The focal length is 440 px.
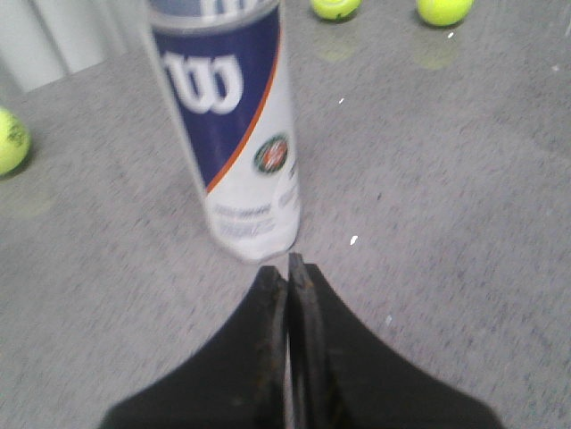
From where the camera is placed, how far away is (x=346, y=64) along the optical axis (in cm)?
52.9

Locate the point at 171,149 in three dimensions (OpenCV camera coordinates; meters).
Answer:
(-0.120, -0.047, 0.460)

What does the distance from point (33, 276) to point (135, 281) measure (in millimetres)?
89

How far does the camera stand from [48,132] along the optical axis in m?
0.498

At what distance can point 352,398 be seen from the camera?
0.201ft

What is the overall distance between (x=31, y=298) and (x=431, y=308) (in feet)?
1.020

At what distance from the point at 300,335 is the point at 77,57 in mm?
569

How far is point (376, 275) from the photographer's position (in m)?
0.338

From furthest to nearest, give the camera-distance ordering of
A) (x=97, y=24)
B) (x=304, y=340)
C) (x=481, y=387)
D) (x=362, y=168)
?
(x=97, y=24) > (x=362, y=168) > (x=481, y=387) > (x=304, y=340)

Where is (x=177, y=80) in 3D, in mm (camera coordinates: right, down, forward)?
(-54, -56, 217)

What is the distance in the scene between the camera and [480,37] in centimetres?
53.7

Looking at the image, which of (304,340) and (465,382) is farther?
(465,382)

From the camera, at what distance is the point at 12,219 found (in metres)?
0.413

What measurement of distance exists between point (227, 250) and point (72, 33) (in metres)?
0.362

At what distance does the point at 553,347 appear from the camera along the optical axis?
290 mm

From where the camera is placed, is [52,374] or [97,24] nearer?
[52,374]

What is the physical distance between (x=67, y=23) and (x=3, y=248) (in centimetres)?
28.3

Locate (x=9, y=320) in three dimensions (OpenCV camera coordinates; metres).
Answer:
(-0.215, 0.097, 0.342)

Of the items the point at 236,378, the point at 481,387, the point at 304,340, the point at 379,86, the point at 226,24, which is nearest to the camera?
the point at 236,378

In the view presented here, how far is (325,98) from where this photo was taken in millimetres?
490

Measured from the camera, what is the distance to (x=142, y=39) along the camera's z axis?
1.984 feet

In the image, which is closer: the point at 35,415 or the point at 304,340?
the point at 304,340

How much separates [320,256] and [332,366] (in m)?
0.285
